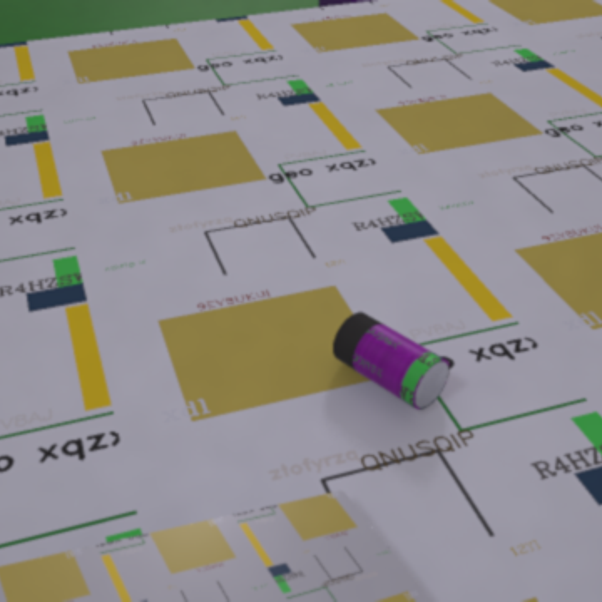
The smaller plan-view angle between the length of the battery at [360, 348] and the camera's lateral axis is 46°.
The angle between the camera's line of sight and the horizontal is 36°.
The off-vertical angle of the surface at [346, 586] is 74°.
